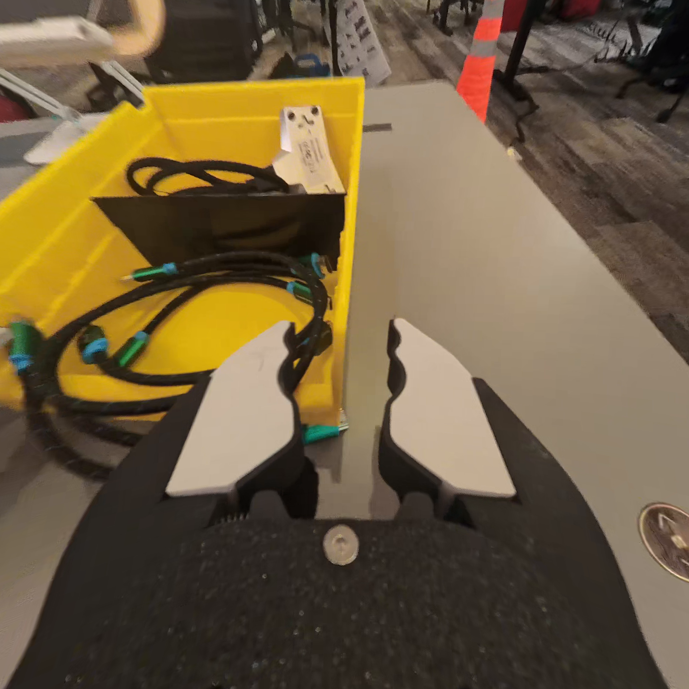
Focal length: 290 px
Operator: Find the distance between the round metal disc seen at [667, 540] and the camera. I need it in cm.
Robot: ~15.0 centimetres
Operator: Which is closest to the camera between point [73, 464] and the switch seen at [305, 149]?
Robot: point [73, 464]
Operator: As seen in the photo, which lies farther from the camera: the orange cone seen at [481, 56] or point [470, 193]?
Robot: the orange cone seen at [481, 56]
Operator: How far does point [50, 200] lie from the point of view of this shot? I need it in cm.
Robot: ~19.4 centimetres
